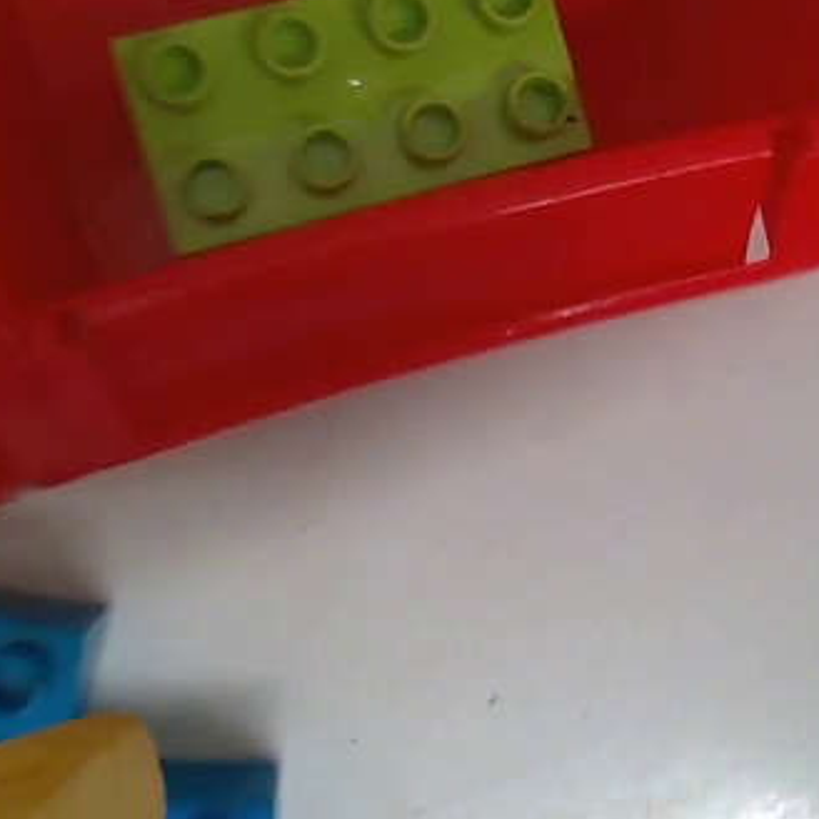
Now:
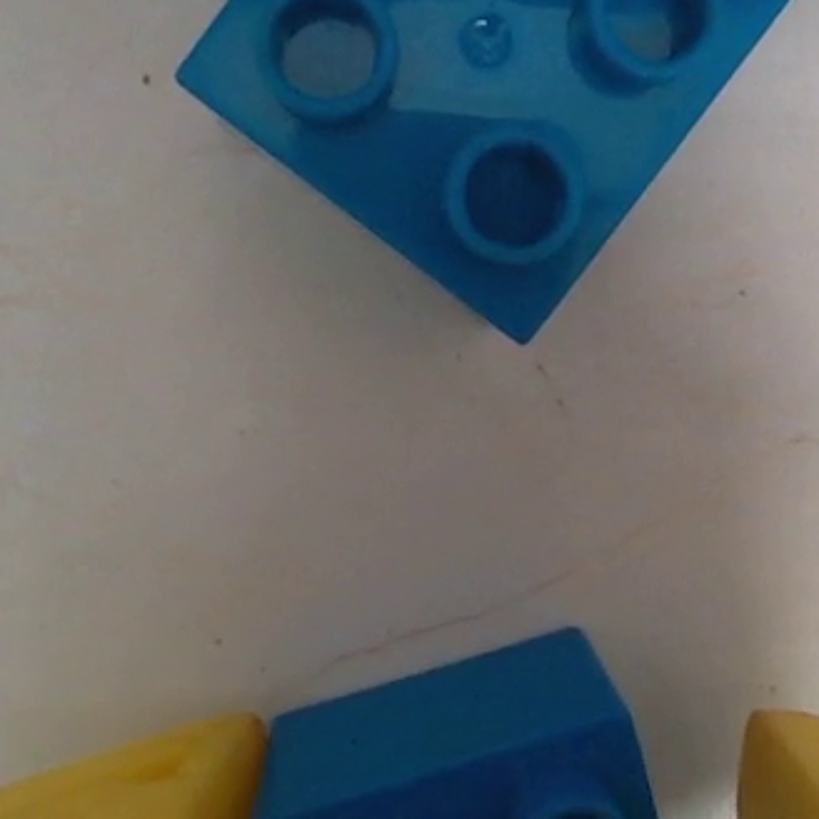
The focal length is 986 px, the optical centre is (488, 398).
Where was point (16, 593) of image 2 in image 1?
out of view
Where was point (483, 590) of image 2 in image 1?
out of view
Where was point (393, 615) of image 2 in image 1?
out of view
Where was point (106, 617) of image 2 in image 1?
out of view
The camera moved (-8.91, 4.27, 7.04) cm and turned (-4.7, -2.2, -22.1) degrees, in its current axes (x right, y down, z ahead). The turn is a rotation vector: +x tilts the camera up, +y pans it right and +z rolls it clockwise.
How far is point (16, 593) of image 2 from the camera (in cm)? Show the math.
In image 1: out of view, so can't triangulate
Estimated depth ~ 9.0 cm
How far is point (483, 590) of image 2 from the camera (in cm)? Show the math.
In image 1: out of view, so can't triangulate
Estimated depth ~ 9.5 cm
